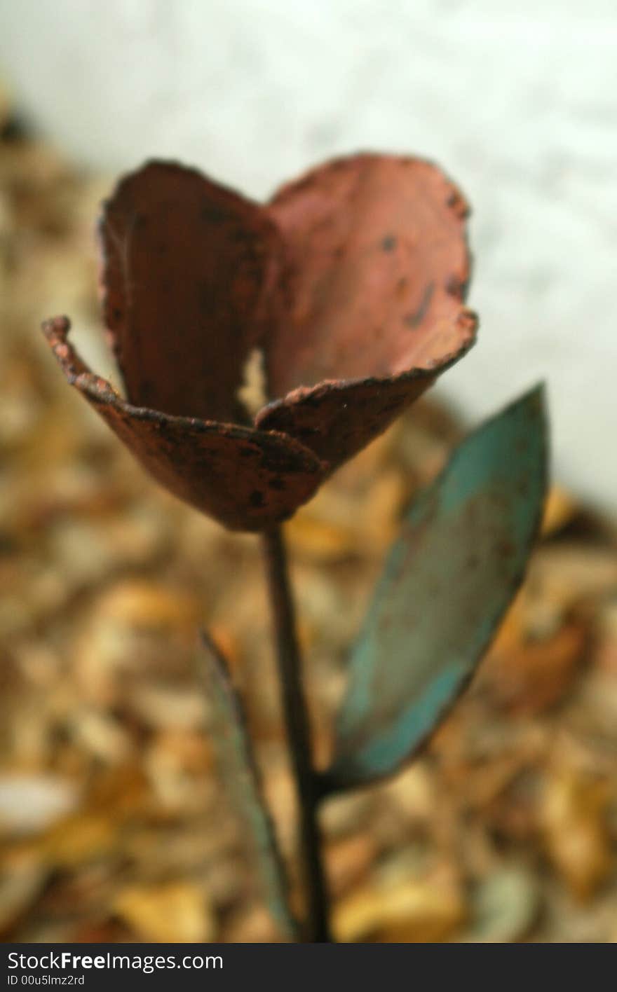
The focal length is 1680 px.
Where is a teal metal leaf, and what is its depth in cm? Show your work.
Position in the image: (444, 594)
Edges: (343, 788), (540, 386)
Span in pixels = sqrt((540 - 343)**2 + (788 - 386)**2) = 448 px
Real span ~ 11.5 cm
Depth = focal length * real span / span in pixels = 1680 * 11.5 / 448 = 43.1 cm
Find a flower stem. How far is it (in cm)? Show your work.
Position in the image: (296, 736)
Edges: (275, 528), (323, 941)
Span in pixels = sqrt((323 - 275)**2 + (941 - 528)**2) = 416 px
Real span ~ 11.0 cm
Depth = focal length * real span / span in pixels = 1680 * 11.0 / 416 = 44.4 cm
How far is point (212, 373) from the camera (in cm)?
40.8
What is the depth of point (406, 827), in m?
0.59
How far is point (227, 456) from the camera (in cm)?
34.7
